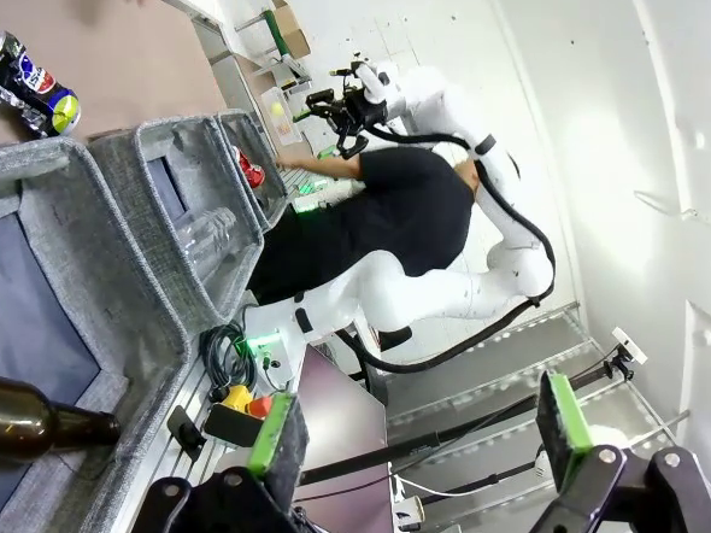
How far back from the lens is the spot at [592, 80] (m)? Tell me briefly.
About 2.19m.
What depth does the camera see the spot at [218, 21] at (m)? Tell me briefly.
The spot at [218, 21] sits about 1.43m away.
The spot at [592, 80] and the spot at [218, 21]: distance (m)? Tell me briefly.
It comes to 2.09m.
